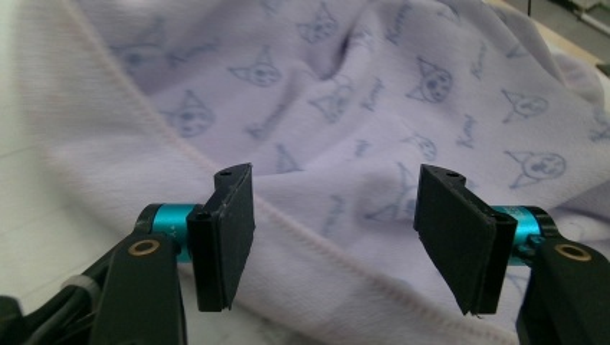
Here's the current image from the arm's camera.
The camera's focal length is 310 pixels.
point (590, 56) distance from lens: 0.369 metres.
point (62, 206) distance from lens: 0.111 metres.
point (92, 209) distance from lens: 0.102 metres.
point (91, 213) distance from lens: 0.106 metres.
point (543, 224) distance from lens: 0.075 metres.
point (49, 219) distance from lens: 0.108 metres.
